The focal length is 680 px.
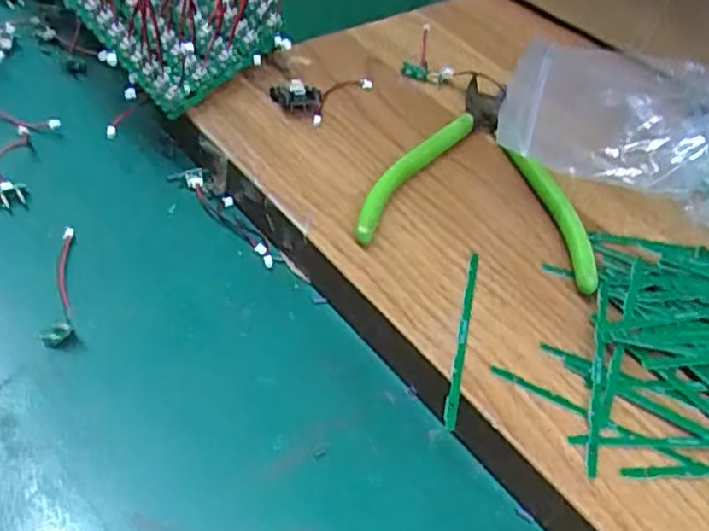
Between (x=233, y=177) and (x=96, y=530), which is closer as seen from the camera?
(x=96, y=530)

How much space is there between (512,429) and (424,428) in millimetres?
38

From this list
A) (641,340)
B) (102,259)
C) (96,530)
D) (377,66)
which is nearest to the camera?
(96,530)

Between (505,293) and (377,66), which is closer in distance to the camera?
(505,293)

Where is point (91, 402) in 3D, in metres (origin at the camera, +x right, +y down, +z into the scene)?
(-0.103, 0.054, 0.265)

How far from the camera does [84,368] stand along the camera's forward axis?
0.272 meters

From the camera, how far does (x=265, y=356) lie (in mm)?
280

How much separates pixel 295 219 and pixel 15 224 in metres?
0.130

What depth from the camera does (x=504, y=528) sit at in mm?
246

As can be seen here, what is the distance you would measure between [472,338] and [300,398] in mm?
72

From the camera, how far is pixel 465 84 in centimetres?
38.4

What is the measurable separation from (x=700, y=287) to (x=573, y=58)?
0.502 ft

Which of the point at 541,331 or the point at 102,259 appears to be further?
the point at 102,259

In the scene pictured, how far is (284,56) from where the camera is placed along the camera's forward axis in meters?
0.370

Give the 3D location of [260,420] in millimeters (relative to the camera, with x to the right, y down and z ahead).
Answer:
(-36, 60, 261)

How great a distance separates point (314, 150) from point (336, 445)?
144 mm

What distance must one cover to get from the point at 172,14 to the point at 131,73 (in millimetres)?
35

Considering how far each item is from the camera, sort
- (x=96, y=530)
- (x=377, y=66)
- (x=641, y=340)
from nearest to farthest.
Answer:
(x=96, y=530) → (x=641, y=340) → (x=377, y=66)

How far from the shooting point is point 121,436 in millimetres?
256

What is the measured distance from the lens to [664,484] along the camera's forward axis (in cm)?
23.7

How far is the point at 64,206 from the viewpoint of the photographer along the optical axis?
0.321 metres

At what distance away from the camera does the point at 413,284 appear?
284 mm

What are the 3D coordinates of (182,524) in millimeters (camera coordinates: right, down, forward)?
(-60, 91, 237)
